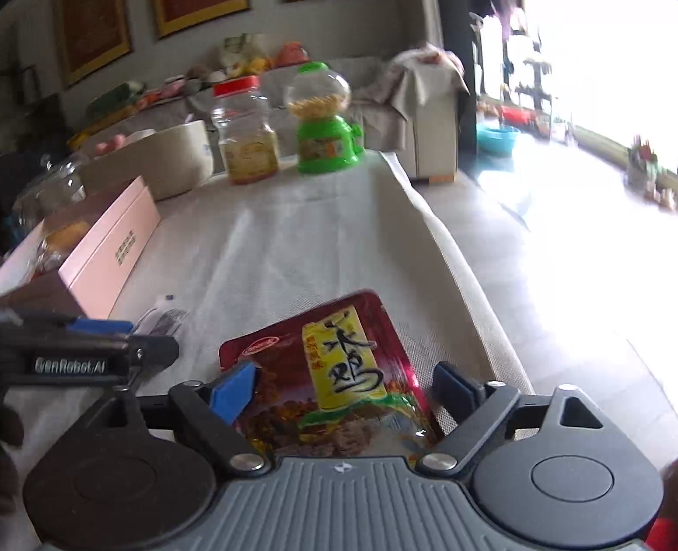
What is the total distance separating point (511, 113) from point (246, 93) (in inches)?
137.00

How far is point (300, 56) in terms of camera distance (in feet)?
5.728

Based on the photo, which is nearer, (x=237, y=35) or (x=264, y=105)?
(x=264, y=105)

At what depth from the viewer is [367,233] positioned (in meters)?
0.273

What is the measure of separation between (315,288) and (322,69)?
0.302 metres

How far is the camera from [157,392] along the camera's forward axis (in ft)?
0.542

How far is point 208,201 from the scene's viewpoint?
393mm

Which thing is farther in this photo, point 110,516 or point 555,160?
point 555,160

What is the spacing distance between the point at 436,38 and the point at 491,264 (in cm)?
138.7

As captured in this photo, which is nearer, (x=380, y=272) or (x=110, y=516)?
(x=110, y=516)

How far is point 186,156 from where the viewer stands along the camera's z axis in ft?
1.366

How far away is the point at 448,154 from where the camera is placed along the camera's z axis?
1546 mm

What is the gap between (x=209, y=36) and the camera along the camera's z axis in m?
1.649

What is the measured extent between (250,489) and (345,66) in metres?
2.171

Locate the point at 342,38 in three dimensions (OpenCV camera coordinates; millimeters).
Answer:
(16, -1595, 1770)

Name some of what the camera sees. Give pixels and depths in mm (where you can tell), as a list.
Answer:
- yellow label (339, 378): 114 mm
- clear packet (164, 319)

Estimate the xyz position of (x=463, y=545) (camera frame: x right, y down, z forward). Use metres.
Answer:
(0.018, 0.040, 0.033)

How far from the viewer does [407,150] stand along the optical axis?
150.5cm
